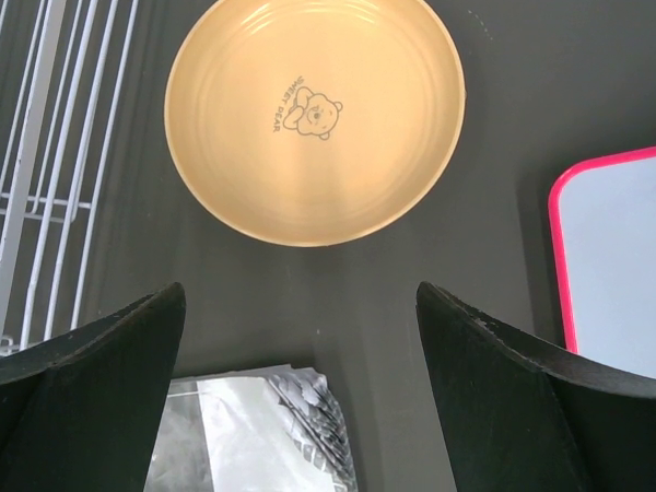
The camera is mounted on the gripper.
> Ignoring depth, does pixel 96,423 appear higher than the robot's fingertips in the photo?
no
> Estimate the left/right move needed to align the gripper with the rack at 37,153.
20.6cm left
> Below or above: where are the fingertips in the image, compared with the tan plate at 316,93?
below
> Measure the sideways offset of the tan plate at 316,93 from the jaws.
0.9cm right
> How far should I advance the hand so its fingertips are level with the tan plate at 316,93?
roughly 19.4cm
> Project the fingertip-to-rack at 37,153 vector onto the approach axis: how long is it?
roughly 17.8cm
